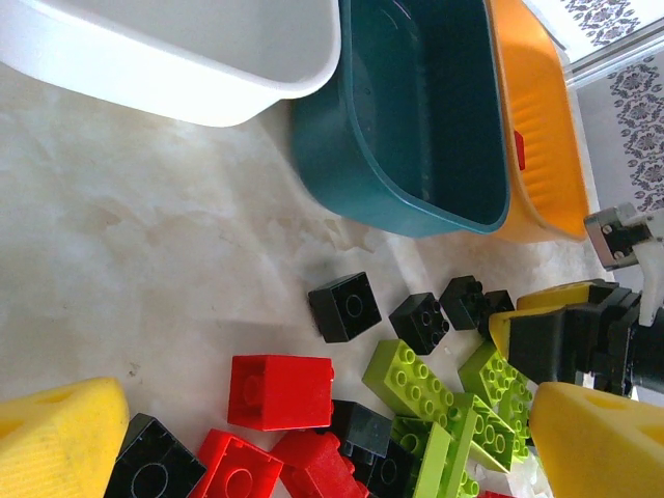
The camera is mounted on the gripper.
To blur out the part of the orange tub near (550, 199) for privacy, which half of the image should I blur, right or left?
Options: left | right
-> right
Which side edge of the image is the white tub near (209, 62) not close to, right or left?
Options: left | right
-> right
